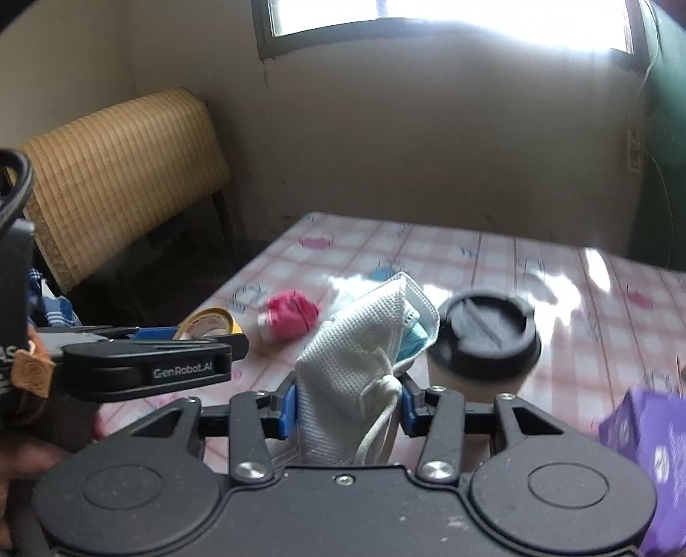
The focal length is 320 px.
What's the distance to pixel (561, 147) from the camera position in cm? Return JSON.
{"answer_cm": 75.1}
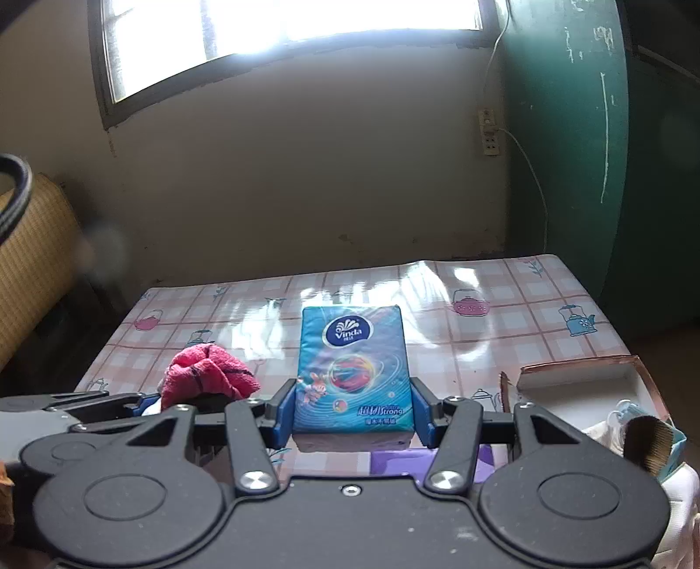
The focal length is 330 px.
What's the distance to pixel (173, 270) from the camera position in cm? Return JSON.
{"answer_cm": 111.4}
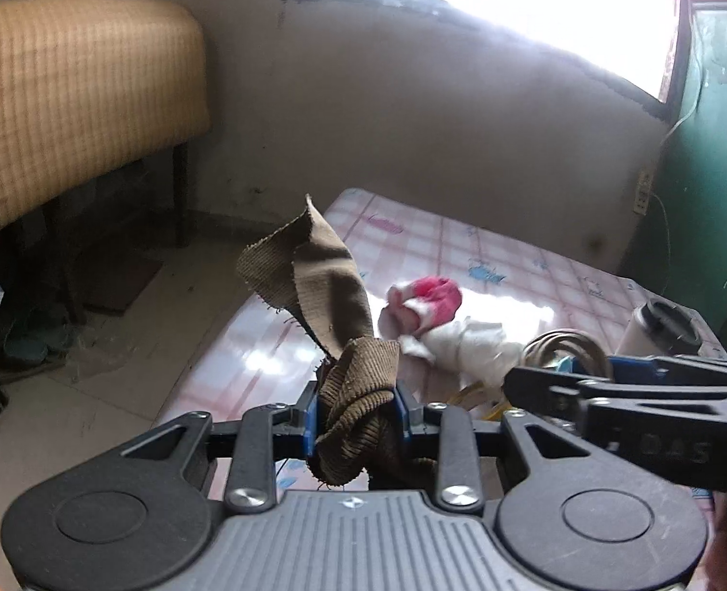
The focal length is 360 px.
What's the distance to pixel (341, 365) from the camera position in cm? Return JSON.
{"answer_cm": 13.3}
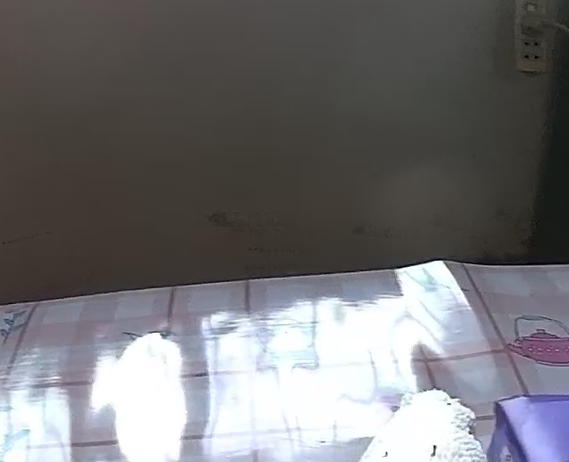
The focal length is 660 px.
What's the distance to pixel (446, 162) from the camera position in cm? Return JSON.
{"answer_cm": 112.3}
